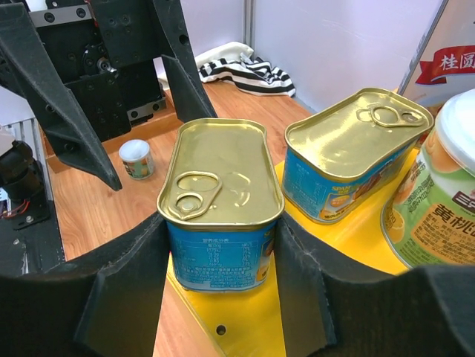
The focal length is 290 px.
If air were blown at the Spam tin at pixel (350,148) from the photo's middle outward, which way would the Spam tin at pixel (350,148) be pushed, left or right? Right.
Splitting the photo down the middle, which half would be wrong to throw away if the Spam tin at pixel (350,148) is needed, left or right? Right.
